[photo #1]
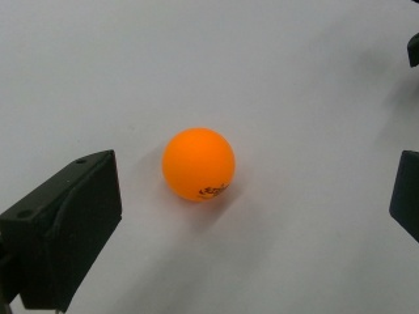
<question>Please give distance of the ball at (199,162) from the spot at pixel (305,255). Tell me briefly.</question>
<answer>Looks like 8.0 cm.</answer>
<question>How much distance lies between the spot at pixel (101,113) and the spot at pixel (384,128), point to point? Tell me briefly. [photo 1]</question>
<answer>Best guess: 21.8 cm.</answer>
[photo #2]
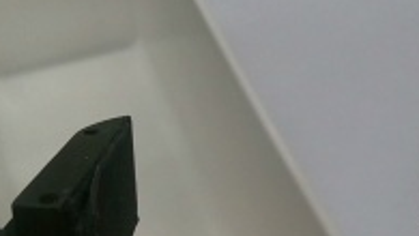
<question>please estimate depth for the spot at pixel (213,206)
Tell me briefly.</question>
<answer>Estimated at 23.3 cm.</answer>
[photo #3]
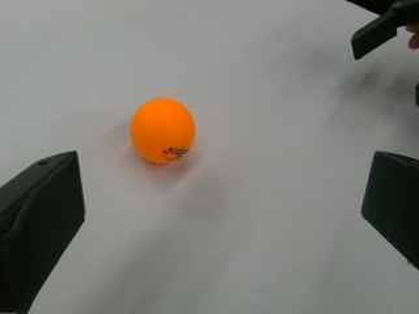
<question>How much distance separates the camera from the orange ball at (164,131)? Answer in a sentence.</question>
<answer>The camera is 16.0 cm from the orange ball at (164,131).</answer>
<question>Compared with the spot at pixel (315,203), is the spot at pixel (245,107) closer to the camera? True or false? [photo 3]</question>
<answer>false</answer>
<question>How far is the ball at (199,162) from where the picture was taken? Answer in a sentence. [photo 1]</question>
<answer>It's roughly 14.3 cm from the lens.</answer>
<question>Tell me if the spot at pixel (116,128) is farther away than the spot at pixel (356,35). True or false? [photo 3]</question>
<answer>false</answer>
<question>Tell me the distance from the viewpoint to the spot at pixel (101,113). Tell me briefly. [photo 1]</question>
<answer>Looks like 20.0 cm.</answer>
